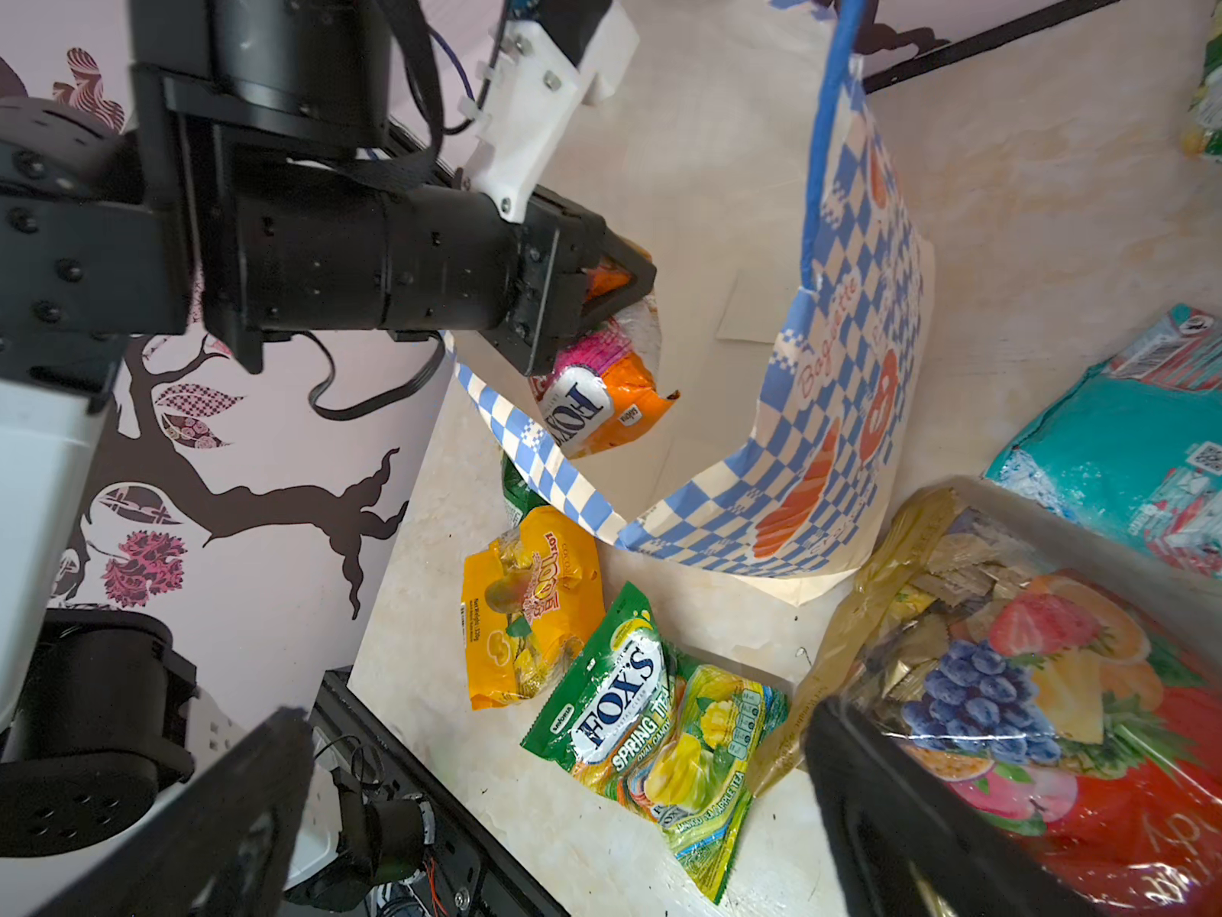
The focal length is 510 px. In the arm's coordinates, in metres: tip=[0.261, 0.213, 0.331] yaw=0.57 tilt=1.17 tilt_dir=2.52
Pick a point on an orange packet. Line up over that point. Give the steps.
Orange packet: pixel (599, 405)
Going straight down, the gripper lands at: (929, 772)
Gap right in the picture ~ -0.063 m
Gap up in the picture ~ 0.153 m
Picture right, in the arm's axes = (cos(yaw), sin(yaw)) = (cos(0.57), sin(0.57)) = (0.842, 0.540)
Picture up, in the arm's axes = (-sin(yaw), cos(yaw)) = (-0.540, 0.842)
Move = gap right * picture right + gap up * picture up = -0.063 * (0.842, 0.540) + 0.153 * (-0.540, 0.842) = (-0.136, 0.095) m
Goal = tip + move = (0.261, 0.213) + (-0.136, 0.095) = (0.125, 0.308) m
Length of the move = sqrt((-0.136)**2 + 0.095**2) = 0.166 m
Lined up before the move (within 0.02 m)? 0.166 >= 0.02, so no
